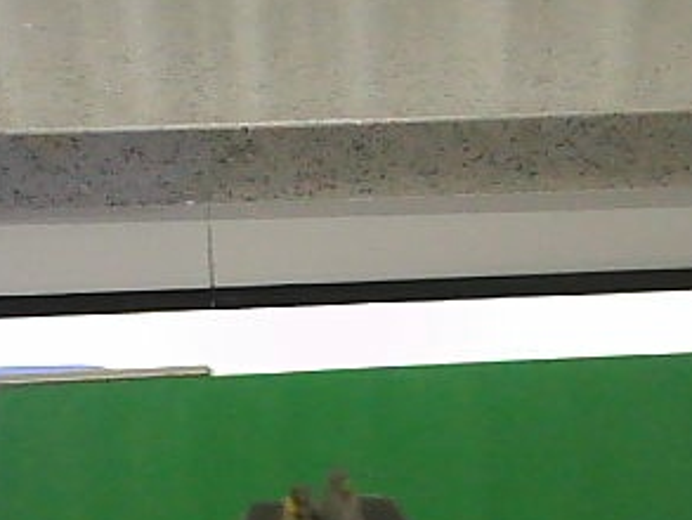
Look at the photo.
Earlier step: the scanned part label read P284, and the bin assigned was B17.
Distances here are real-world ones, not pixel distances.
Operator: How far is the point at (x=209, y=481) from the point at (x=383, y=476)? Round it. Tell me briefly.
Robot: 2 in or so.
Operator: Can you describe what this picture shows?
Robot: A flat green surface with a white border lies in front of a speckled grey ledge, with a dark strip between them and a blurry gripper tip at the bottom.
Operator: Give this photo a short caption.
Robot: Green surface beside a speckled ledge
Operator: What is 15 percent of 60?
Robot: It is 9
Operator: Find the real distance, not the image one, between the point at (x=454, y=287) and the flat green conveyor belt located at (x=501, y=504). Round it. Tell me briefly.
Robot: Close to 11 in.
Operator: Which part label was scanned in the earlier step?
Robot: The scanned part label was P284.
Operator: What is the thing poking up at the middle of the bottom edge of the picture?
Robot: It looks like the blurry tip of the gripper that the camera is mounted on.
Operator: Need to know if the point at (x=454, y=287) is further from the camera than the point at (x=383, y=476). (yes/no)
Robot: yes
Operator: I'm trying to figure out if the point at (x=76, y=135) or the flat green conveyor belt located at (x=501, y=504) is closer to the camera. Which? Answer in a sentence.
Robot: The flat green conveyor belt located at (x=501, y=504) is closer to the camera.
